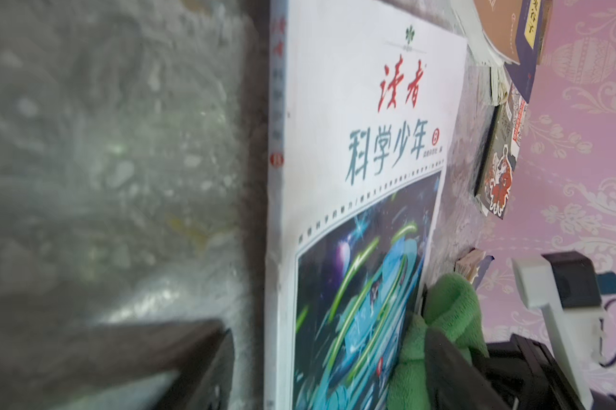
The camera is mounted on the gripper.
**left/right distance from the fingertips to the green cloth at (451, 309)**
My estimate is 99 millimetres to the right.

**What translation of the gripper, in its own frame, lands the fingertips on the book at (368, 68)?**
Move the gripper 16 millimetres to the right, 63 millimetres up and 69 millimetres forward.

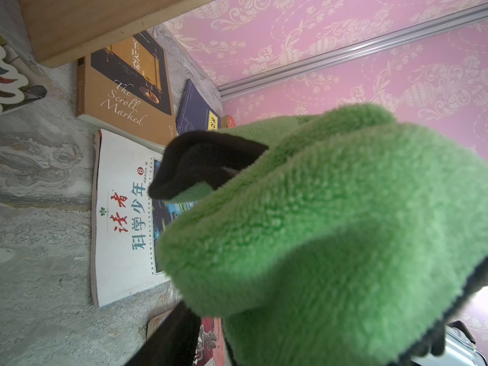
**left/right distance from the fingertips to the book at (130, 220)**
My estimate is 180 millimetres to the left.

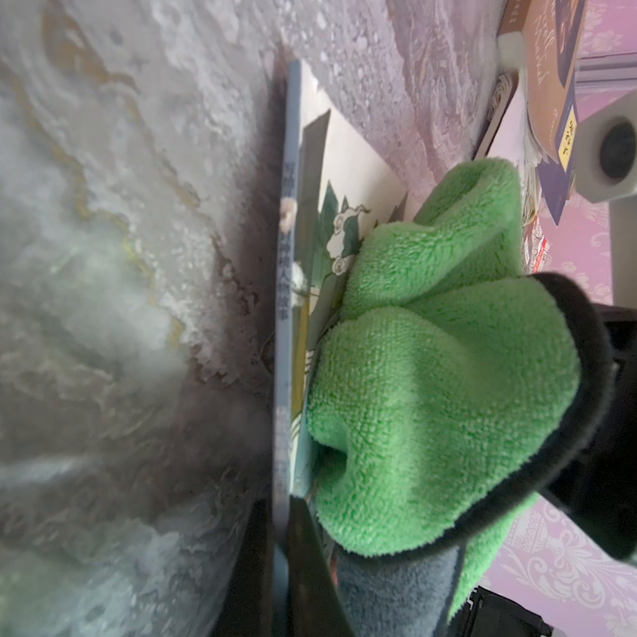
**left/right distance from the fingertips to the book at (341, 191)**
My estimate is 18 millimetres to the right.

